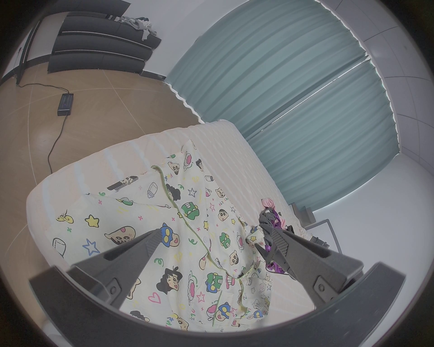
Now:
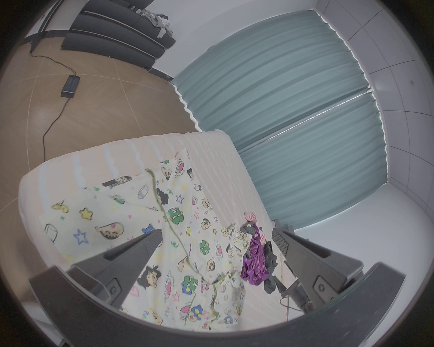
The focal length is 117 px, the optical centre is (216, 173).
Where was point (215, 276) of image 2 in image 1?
[240, 270]
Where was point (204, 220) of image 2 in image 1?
[221, 211]
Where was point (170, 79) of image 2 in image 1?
[163, 78]
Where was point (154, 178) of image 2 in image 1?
[161, 174]
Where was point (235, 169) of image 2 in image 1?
[245, 156]
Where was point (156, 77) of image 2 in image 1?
[149, 78]
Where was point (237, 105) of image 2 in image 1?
[236, 91]
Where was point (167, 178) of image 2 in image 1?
[175, 173]
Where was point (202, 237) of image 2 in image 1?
[221, 229]
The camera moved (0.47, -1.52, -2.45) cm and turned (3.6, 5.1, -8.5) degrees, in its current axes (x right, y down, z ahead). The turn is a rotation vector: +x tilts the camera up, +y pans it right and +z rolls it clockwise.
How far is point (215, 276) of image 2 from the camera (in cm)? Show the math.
Same point in image 1: (240, 270)
Lens distortion: too large to triangulate
Estimated depth: about 30.5 cm
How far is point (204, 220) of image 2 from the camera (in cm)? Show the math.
Same point in image 1: (221, 211)
Lens distortion: small
Corrected for the turn = (221, 211) rotated by (-3.6, -5.1, 8.5) degrees = (204, 219)
Parallax in y = 219 - 220 = -1 px, too small to triangulate
Estimated depth: about 39.3 cm
